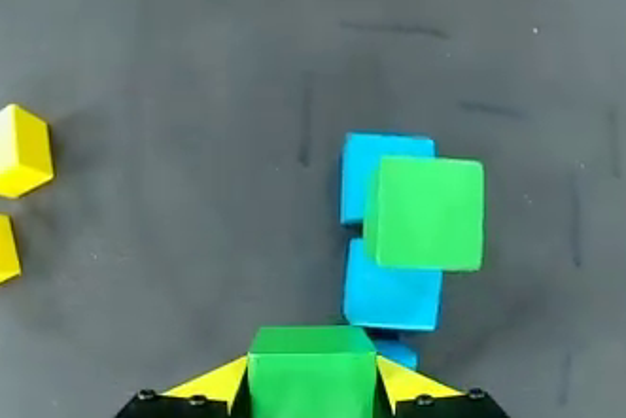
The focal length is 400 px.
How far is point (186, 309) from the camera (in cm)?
15.7
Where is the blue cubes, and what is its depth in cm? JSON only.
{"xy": [390, 290], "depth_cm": 13.2}
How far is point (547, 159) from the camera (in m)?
0.17
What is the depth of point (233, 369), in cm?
9.0
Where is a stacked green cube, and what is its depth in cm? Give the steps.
Pixel: (426, 209)
Opposite edges: (421, 268), (427, 157)
Size in the image = √((427 - 421)² + (268 - 157)²) = 111 px
True size ≈ 3.0 cm
Depth = focal length × true size / size in the image = 400 × 3.0 / 111 = 10.8 cm
